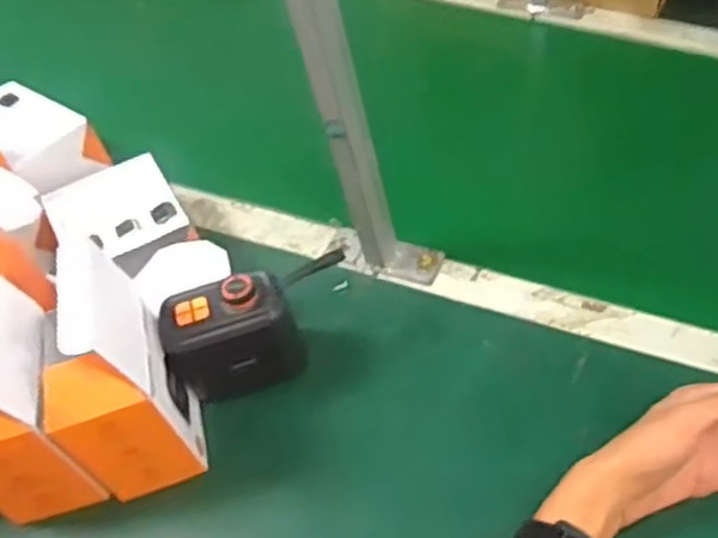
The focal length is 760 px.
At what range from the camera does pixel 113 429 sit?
54.0 cm

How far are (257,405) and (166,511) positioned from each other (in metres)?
0.098

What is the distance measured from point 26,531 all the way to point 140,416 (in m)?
0.150

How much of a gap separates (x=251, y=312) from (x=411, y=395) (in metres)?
0.145

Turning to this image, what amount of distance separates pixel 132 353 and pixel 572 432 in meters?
0.314

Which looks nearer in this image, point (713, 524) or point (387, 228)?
point (713, 524)

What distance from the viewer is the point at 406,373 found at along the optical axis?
63.9 centimetres

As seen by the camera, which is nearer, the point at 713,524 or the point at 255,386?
the point at 713,524

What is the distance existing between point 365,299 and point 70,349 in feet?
0.835

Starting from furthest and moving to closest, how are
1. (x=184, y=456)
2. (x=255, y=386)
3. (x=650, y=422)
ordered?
(x=255, y=386) → (x=184, y=456) → (x=650, y=422)

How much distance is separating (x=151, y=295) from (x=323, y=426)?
0.538 feet

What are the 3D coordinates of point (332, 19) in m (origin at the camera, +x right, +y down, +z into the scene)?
(-0.013, -0.167, 0.526)

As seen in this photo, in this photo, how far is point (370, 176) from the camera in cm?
63.4

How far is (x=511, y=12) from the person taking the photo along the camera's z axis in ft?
2.985

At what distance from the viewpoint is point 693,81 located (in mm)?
854

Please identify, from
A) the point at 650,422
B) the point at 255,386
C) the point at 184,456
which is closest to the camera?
the point at 650,422

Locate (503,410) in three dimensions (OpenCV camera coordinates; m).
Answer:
(0.118, 0.114, 0.598)

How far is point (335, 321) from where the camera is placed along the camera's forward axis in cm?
67.2

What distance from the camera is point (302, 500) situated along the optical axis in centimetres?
60.5

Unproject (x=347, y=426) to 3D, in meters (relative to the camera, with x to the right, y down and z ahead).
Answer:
(-0.004, 0.128, 0.632)

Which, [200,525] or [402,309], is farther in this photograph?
[402,309]

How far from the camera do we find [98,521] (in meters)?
0.605

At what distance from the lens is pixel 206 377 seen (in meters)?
0.633
